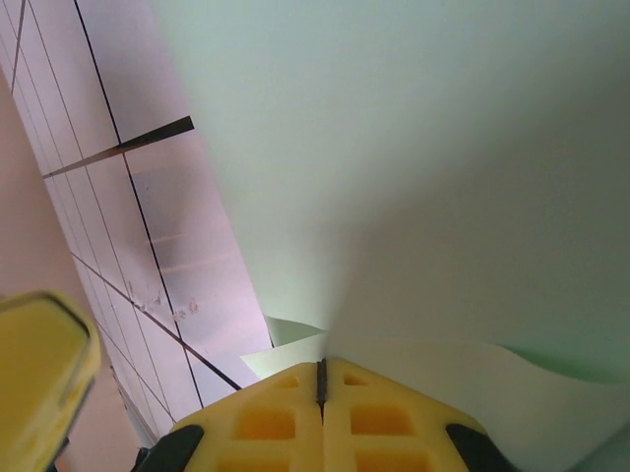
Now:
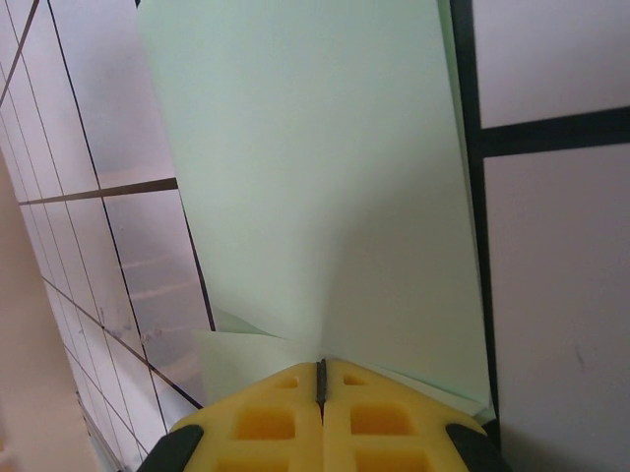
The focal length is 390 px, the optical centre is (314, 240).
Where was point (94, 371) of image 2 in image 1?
[126, 347]
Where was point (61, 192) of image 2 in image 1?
[80, 154]
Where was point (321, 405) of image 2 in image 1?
on the gripper
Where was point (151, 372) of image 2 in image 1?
[185, 349]
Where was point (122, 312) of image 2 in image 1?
[152, 286]
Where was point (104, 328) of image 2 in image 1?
[134, 304]
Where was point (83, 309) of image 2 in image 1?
[111, 284]
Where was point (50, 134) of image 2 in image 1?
[66, 92]
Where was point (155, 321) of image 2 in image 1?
[188, 295]
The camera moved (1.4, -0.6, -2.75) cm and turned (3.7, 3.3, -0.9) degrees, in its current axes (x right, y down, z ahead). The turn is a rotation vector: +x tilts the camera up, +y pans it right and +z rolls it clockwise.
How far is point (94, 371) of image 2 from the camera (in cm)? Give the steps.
Match in image 1: (126, 347)
Lens distortion: small
With the camera's turn undone = (126, 347) rotated by (-3.7, -3.3, 0.9) degrees = (91, 375)
Parallax in y = 375 - 371 = 4 px, too small to triangulate
Depth by eye ≈ 39.5 cm
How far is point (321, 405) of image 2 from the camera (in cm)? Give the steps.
Match in image 1: it moves with the camera, so can't triangulate
Depth by eye ≈ 7.0 cm
